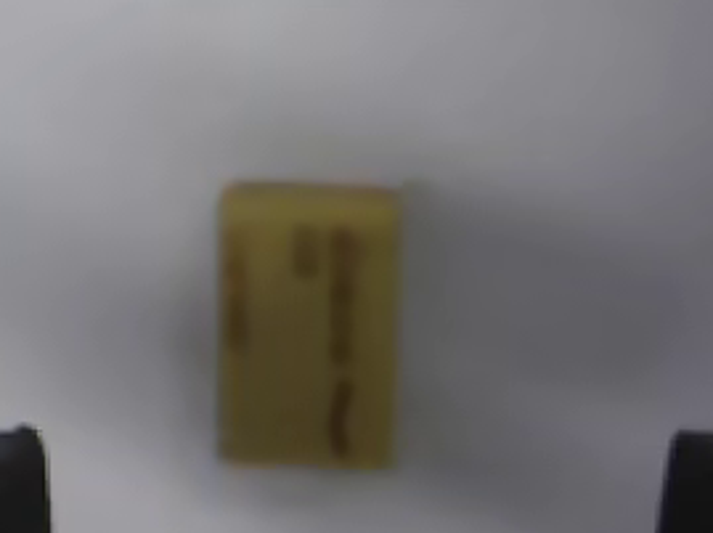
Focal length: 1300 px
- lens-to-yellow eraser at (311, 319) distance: 5.9 inches.
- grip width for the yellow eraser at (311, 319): 0.8 inches.
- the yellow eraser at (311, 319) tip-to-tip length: 1.3 inches.
